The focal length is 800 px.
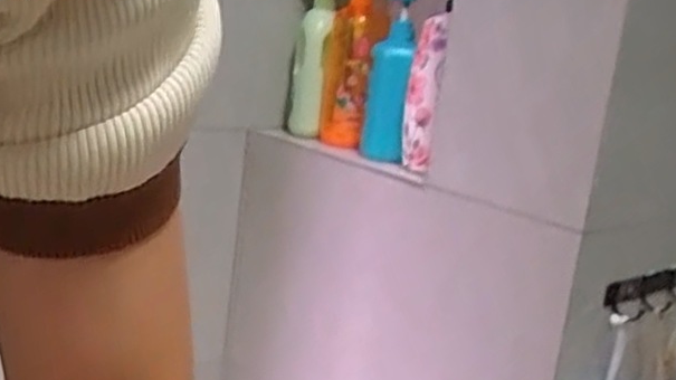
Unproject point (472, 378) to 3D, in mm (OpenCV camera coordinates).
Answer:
(160, 224, 960)

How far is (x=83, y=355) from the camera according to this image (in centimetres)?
25.4

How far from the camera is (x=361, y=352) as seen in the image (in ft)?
3.553

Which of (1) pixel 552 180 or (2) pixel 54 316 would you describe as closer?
(2) pixel 54 316

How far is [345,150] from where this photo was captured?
1.163 metres

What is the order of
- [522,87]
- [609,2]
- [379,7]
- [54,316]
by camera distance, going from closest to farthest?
[54,316]
[609,2]
[522,87]
[379,7]

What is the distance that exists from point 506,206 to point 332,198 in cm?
32.4

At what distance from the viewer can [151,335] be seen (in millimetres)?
262

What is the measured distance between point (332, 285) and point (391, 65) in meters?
0.316

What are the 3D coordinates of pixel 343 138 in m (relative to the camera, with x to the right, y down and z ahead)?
(0.008, -0.076, 1.169)

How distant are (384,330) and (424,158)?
0.749 ft

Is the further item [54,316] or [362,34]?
[362,34]

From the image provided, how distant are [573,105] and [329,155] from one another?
45.4cm

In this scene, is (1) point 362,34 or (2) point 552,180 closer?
(2) point 552,180

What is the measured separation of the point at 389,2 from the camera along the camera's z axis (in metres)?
1.119

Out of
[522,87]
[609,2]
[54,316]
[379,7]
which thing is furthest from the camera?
[379,7]

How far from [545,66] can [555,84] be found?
0.080ft

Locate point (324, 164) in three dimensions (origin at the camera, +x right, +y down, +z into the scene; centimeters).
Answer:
(-2.0, -3.7, 119.4)

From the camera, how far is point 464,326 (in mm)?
962

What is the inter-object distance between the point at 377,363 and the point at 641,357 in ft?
1.079

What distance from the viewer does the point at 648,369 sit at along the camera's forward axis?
3.206 ft

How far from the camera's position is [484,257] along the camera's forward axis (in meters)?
0.934

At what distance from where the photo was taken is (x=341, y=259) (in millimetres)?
1113
